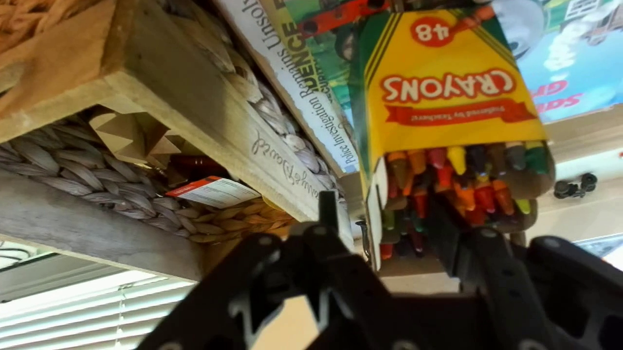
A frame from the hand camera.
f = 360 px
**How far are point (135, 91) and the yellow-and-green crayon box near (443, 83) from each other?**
5 inches

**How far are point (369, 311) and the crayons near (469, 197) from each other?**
4 inches

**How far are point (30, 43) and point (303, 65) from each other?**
5 inches

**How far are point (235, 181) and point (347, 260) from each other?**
12 inches

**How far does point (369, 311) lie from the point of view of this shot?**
3 inches

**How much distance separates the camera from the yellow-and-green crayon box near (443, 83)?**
6 inches

